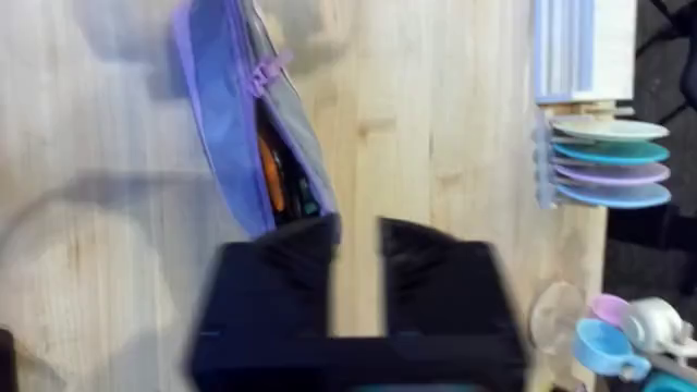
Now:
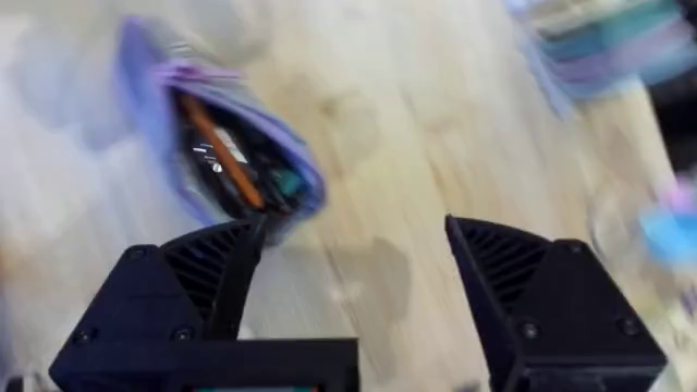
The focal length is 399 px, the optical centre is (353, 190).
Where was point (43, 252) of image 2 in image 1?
[31, 177]
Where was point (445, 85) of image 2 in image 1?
[466, 145]
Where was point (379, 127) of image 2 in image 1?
[400, 163]
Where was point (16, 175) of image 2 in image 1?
[28, 86]
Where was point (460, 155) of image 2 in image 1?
[455, 210]
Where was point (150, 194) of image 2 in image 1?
[168, 154]
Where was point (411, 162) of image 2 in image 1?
[414, 204]
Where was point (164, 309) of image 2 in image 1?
on the gripper
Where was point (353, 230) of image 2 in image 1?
[345, 249]
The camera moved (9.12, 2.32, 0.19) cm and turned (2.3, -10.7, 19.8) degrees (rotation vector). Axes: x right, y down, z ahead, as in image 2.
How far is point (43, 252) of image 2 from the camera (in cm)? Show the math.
Same point in image 1: (31, 177)
Lens distortion: small
With the camera's turn undone = (31, 177) rotated by (-2.3, 10.7, -19.8) degrees = (152, 279)
Disparity in x = 152 - 43 = 109 px
Pixels from centre = 152 - 353 = -201 px
Depth = (focal length · move right - pixels from centre · move ahead) / disparity = (399 · 9.12 - (-201) · 0.19) / 109 = (3638.88 - (-38.19)) / 109 = 3677.07 / 109 = 33.7 cm
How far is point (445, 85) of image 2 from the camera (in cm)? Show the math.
Same point in image 1: (466, 145)
Lens distortion: small
With the camera's turn undone = (466, 145) rotated by (-2.3, 10.7, -19.8) degrees = (528, 107)
Disparity in x = 528 - 445 = 83 px
Pixels from centre = 528 - 353 = 175 px
Depth = (focal length · move right - pixels from centre · move ahead) / disparity = (399 · 9.12 - 175 · 0.19) / 83 = (3638.88 - 33.25) / 83 = 3605.63 / 83 = 43.4 cm
